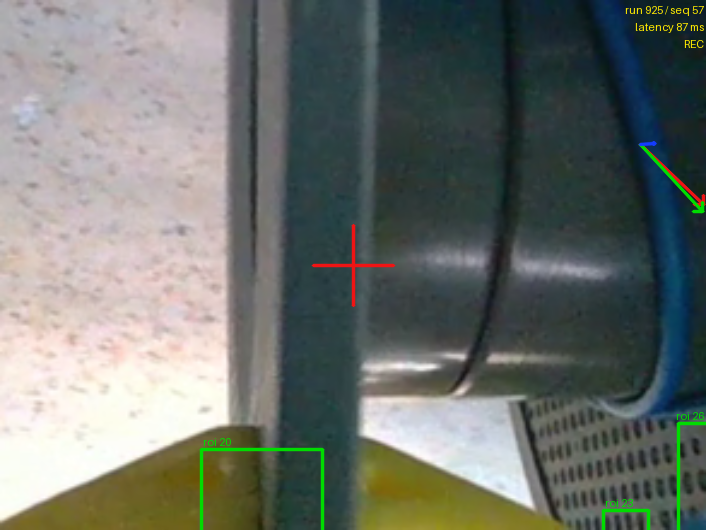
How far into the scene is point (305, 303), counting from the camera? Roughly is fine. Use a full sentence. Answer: The depth at point (305, 303) is 46 millimeters.
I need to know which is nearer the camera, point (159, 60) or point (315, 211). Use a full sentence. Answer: Between point (315, 211) and point (159, 60), the nearer to the camera turns out to be point (315, 211).
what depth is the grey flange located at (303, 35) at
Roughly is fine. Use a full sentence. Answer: The grey flange located at (303, 35) is at a depth of 43 millimeters.
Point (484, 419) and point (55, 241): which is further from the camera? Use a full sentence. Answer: For point (484, 419) versus point (55, 241), the deeper object is point (484, 419).
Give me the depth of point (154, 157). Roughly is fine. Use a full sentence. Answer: In this image, the depth of point (154, 157) is roughly 320 millimeters.
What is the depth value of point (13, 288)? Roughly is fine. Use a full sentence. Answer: Judging by eye, point (13, 288) is 302 millimeters from the camera.
